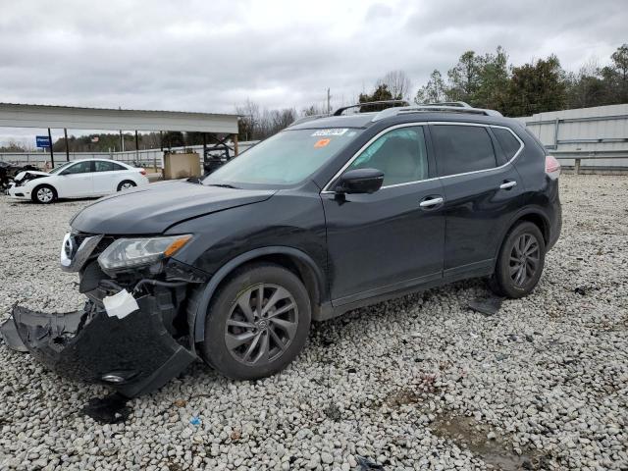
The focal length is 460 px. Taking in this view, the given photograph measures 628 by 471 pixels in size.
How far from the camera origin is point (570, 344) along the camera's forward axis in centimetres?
361

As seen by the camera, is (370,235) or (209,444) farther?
(370,235)

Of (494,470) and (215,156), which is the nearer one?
(494,470)

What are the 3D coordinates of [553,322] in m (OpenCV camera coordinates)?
(2.12, 0.77, 4.05)

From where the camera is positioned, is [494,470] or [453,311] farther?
[453,311]

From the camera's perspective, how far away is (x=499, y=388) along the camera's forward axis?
304cm

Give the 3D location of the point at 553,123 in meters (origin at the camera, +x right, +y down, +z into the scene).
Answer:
(10.96, -5.13, 20.98)

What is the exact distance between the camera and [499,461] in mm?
2391

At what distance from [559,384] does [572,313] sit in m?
1.41

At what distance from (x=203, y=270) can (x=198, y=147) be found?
37970 mm

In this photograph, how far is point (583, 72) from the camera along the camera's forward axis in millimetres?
36938

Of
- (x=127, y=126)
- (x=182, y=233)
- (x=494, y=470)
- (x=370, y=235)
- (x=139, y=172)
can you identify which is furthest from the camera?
(x=127, y=126)

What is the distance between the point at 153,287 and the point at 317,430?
127 cm

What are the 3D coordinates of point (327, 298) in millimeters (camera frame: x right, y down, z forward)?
(95, 455, 3299)

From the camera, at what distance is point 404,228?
11.7ft

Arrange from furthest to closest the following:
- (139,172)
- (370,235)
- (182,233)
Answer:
(139,172)
(370,235)
(182,233)

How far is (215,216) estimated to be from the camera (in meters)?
2.86

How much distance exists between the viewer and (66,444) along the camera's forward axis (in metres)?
2.52

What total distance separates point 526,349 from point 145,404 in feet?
9.16

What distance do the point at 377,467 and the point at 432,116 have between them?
2878mm

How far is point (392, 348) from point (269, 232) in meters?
1.45

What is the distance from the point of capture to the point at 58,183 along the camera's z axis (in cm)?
1512

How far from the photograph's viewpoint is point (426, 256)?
376 centimetres
